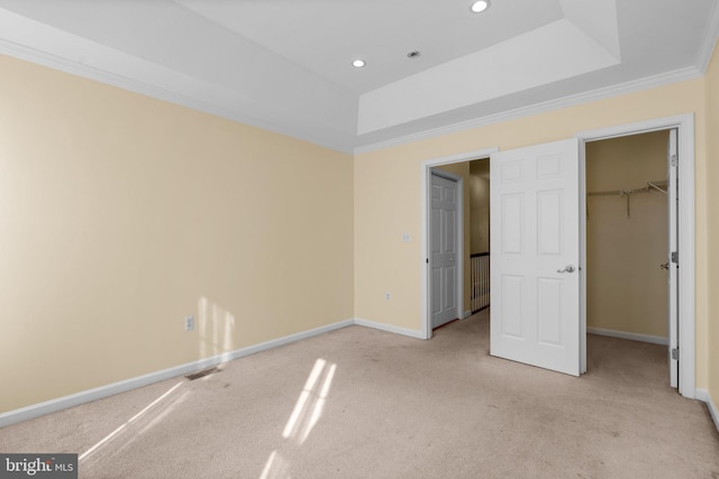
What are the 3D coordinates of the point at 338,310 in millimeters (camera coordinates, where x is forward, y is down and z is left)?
(4590, 974, 286)

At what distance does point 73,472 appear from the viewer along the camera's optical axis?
1.76m

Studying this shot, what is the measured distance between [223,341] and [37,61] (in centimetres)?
263

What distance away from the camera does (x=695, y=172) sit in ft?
8.21

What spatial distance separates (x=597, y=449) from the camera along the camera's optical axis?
194 centimetres

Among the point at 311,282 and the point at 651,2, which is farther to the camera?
the point at 311,282

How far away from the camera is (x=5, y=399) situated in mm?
2203

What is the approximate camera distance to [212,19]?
2.58 meters

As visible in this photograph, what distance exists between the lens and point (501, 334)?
134 inches

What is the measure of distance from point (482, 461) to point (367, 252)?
3.11 meters

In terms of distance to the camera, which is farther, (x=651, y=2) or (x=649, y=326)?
(x=649, y=326)

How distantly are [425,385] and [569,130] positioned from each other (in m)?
2.64

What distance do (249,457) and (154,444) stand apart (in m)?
0.62

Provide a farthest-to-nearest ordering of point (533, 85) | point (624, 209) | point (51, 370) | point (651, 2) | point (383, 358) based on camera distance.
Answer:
point (624, 209)
point (383, 358)
point (533, 85)
point (51, 370)
point (651, 2)

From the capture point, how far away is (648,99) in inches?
107

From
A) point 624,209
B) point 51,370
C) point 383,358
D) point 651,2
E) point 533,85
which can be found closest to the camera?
point 651,2

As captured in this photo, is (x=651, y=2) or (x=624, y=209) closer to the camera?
(x=651, y=2)

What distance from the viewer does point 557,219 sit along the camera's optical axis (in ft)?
9.97

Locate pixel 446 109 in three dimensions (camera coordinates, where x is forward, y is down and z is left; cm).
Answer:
(334, -131, -87)

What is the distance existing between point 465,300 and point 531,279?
1.98m

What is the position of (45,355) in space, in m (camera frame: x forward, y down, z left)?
(2.36, 0.82, 2.22)

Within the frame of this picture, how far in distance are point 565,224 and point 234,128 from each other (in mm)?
3329

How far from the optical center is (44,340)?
236cm
